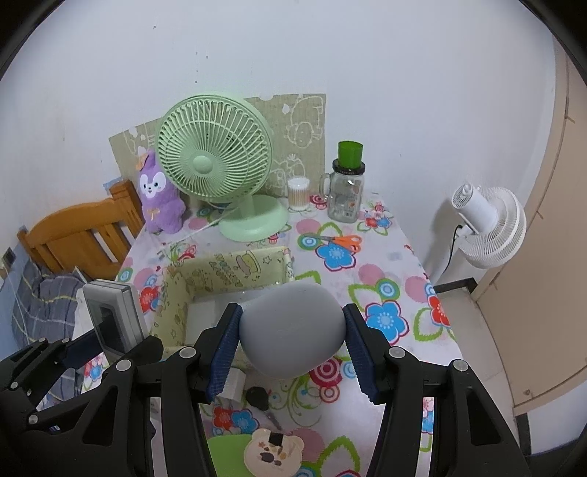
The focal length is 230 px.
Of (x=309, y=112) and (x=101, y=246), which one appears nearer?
(x=309, y=112)

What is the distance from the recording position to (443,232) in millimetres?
785

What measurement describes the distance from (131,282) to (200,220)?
9.77 inches

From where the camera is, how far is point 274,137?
1.674 feet

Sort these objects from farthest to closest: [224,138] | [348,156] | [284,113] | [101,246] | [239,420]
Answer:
[101,246] > [284,113] > [348,156] > [224,138] > [239,420]

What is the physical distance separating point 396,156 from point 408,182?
0.353 feet

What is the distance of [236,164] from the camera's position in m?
0.33

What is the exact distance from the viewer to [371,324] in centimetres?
34.1

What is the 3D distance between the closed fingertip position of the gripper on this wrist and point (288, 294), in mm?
23

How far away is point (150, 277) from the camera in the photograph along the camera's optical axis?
43.7 cm

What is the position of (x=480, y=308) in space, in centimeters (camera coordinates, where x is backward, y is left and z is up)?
(-102.7, -119.7, -36.5)

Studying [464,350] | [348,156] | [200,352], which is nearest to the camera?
[200,352]

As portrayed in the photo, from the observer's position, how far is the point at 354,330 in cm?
9.5

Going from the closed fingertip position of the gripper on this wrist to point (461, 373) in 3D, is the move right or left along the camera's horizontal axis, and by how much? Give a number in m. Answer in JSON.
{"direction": "right", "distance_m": 0.060}

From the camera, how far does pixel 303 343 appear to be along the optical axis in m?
0.10

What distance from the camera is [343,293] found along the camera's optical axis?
38.9 centimetres

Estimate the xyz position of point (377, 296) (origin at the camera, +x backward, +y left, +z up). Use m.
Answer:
(-0.380, -0.153, -0.081)

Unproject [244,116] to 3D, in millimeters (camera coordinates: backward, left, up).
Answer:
(-284, 70, 197)

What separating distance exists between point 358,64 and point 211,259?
53.6 centimetres

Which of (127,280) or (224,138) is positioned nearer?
(224,138)

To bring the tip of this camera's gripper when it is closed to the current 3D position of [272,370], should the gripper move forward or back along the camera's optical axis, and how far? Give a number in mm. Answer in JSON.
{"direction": "back", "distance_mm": 27}

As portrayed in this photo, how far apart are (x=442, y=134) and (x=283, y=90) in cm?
47.8

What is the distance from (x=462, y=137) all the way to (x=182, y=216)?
903mm

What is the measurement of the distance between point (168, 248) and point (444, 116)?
33.20 inches

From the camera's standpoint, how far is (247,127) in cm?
29.6

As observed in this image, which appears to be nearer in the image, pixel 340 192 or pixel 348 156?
pixel 348 156

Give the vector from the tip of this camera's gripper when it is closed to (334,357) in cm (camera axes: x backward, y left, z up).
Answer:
(-17.8, -6.3, -12.1)
